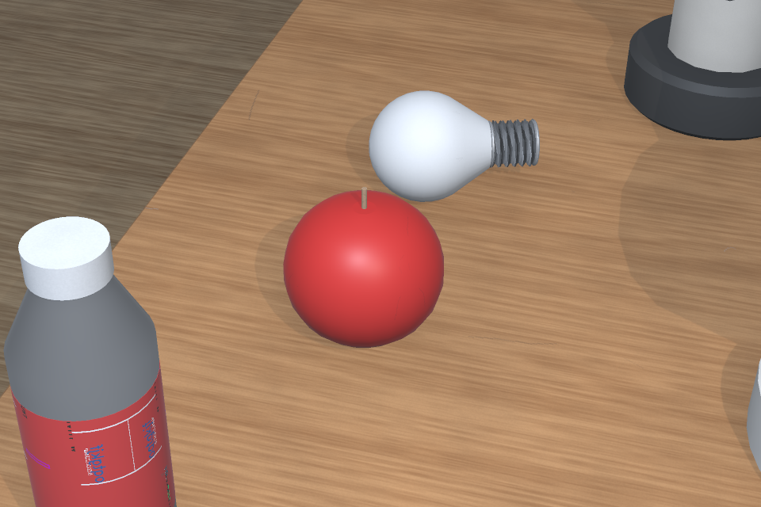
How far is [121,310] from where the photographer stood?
0.447 metres

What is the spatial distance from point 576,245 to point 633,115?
0.144 meters

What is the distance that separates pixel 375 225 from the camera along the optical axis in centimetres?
57.4

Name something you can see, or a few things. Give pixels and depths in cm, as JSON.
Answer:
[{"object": "bottle", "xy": [86, 376], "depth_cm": 44.0}]

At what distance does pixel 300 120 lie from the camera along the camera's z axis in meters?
0.777

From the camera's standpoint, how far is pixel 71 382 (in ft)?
1.441

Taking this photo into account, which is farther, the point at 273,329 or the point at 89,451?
the point at 273,329

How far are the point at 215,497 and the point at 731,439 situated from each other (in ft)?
0.730

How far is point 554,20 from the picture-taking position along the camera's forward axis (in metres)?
0.887

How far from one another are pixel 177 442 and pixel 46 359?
13.1 centimetres

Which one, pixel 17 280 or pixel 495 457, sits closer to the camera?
pixel 495 457

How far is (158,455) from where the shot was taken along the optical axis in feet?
1.578

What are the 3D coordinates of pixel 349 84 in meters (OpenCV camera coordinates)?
(-0.019, -0.106, 0.812)

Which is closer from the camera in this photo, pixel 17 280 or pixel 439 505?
pixel 439 505

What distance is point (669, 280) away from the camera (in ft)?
2.145

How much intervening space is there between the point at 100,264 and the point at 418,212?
198mm

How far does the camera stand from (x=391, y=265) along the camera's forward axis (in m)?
0.568

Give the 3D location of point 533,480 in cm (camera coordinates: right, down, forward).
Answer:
(6.4, 9.5, 54.3)
